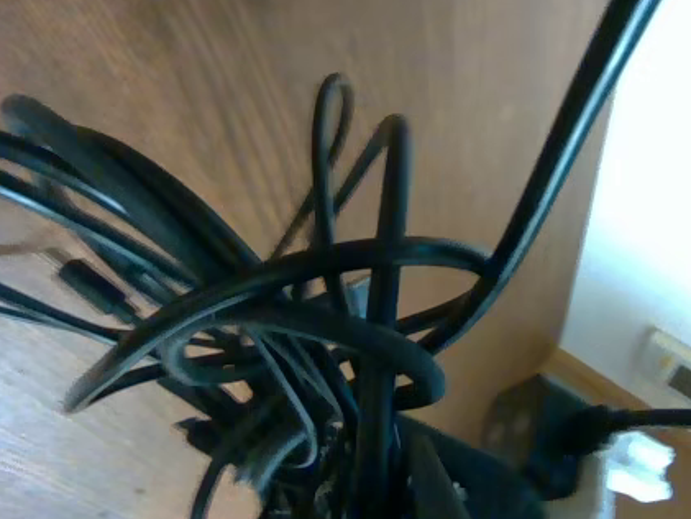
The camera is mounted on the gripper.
- The point at (596, 378) closer than the point at (0, 260)?
- no
- The point at (442, 33) closer than the point at (363, 490)?
- no
- The point at (489, 330) closer than the point at (685, 99)?
- no
- What depth does the camera see the point at (324, 30) at (cm)?
- about 26.2 cm
